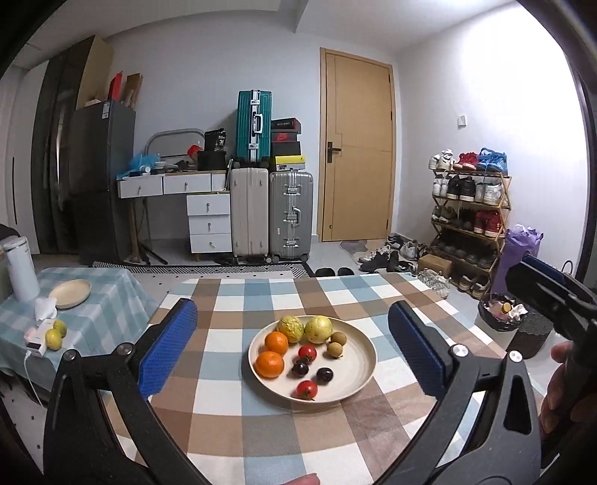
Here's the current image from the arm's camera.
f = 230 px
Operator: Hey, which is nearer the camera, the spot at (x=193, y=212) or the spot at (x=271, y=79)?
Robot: The spot at (x=193, y=212).
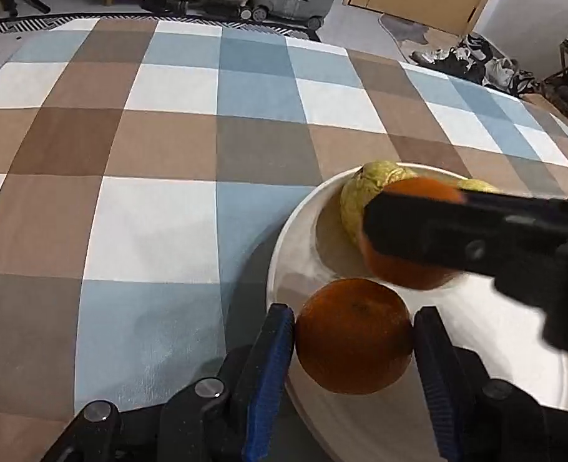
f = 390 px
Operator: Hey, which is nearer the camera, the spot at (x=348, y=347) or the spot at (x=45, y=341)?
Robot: The spot at (x=348, y=347).
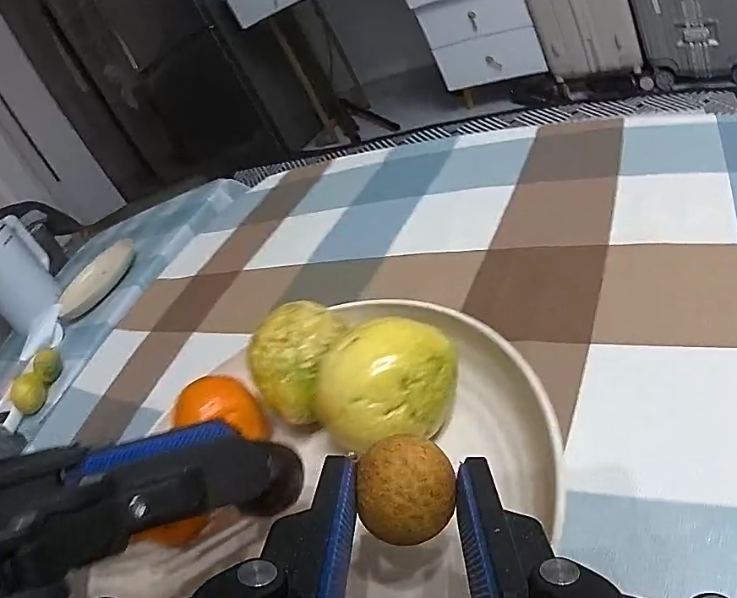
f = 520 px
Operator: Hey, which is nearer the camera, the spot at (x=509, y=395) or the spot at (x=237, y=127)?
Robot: The spot at (x=509, y=395).
